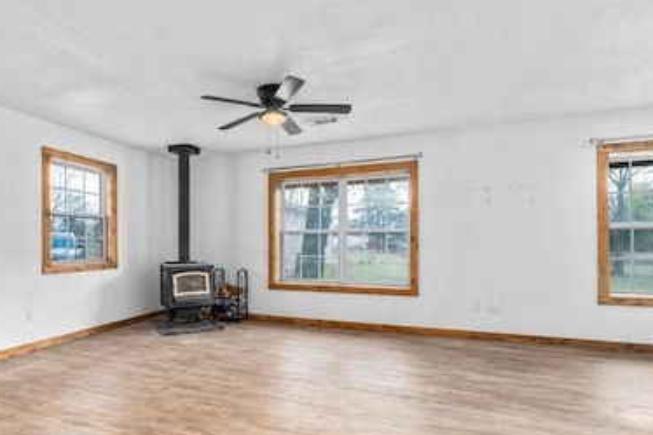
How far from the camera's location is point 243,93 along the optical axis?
374cm

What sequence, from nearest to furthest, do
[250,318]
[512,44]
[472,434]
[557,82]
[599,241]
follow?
[472,434], [512,44], [557,82], [599,241], [250,318]

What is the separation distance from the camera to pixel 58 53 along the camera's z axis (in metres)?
2.81

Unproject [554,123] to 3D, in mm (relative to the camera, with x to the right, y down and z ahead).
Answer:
(2365, -980, 5178)

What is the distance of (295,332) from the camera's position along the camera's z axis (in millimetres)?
5234

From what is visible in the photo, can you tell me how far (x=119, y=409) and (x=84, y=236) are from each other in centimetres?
297

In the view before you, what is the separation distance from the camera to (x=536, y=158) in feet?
17.1

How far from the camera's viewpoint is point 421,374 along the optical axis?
146 inches

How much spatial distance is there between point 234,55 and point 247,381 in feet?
8.09

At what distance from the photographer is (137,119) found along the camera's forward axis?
14.3 feet

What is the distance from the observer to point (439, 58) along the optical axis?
3.39m

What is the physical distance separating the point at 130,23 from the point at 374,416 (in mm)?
2895

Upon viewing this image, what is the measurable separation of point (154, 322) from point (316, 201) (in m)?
2.82

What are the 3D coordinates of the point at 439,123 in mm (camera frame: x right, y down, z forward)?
(1183, -1022, 5144)

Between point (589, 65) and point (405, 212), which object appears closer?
point (589, 65)

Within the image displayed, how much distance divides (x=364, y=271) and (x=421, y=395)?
2634 millimetres

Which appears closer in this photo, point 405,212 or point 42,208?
point 42,208

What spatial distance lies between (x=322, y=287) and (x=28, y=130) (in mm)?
3902

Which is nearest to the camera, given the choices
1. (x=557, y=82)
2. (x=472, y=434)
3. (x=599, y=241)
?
(x=472, y=434)

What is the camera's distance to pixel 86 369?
3.41 meters

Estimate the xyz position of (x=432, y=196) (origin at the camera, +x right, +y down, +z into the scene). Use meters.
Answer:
(1.20, -0.22, 5.49)

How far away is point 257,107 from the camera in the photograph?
3809 mm

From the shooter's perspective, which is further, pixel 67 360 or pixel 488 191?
pixel 488 191
